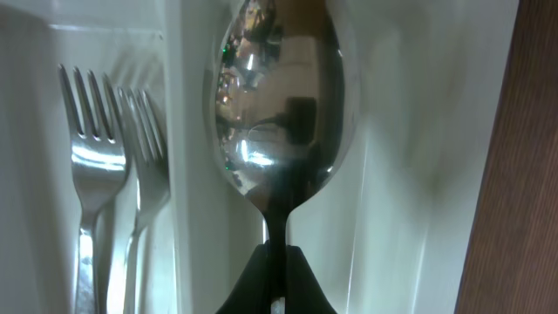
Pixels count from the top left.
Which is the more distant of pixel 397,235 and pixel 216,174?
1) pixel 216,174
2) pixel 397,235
2

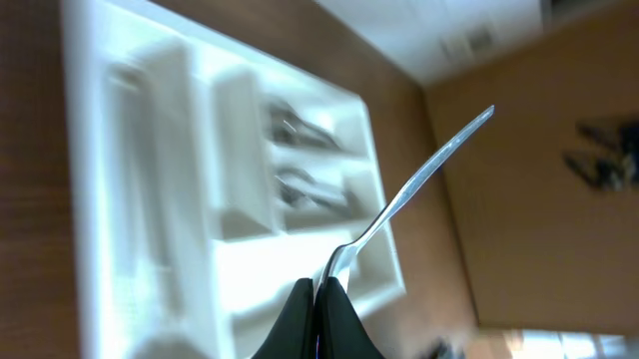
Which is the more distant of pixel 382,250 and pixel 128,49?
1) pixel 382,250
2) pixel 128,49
1

